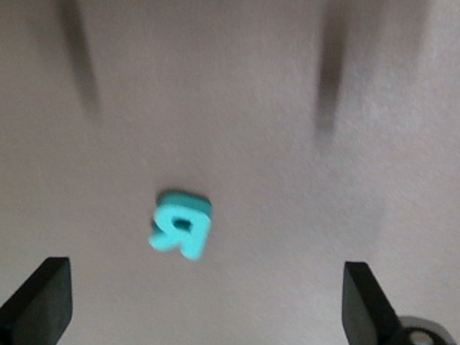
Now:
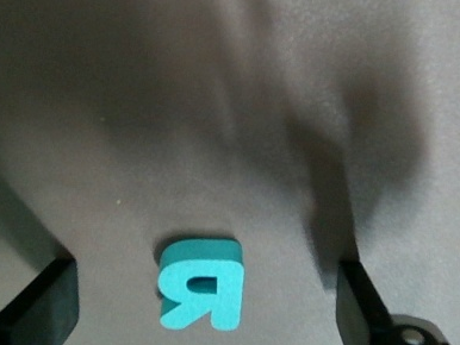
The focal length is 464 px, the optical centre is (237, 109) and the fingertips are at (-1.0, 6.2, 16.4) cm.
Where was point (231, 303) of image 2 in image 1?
[197, 241]
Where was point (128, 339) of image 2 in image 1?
[123, 247]
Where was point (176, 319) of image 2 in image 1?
[161, 242]
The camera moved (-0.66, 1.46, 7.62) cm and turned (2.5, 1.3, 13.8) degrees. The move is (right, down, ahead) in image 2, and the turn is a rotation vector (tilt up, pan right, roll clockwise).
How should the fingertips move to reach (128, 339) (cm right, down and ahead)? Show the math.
Match in image 1: (123, 247)
Lens distortion: small
Without the rotation = (123, 247) rotated by (-2.5, -1.3, -13.8) degrees = (150, 295)
Shift in y = 295 - 339 = -44 px
Pixels from centre = 295 - 109 = 186 px
Depth = (focal length · move down - pixels from centre · move ahead) / shift = (464 · 1.46 - 186 · 7.62) / (-44) = (677.44 - 1417.32) / (-44) = -739.88 / (-44) = 16.8 cm
Right of the camera = (x - centre x) · depth / focal length = (128 - 237) · 16.8 / 464 = -3.9 cm
Down from the camera = (y - centre y) · depth / focal length = (339 - 109) · 16.8 / 464 = 8.3 cm
Offset = (right, down, depth) - fingertips = (-3.9, 8.3, 16.8) - (-1.0, 6.2, 16.4) = (-2.9, 2.1, 0.4) cm
Between the fingers? no
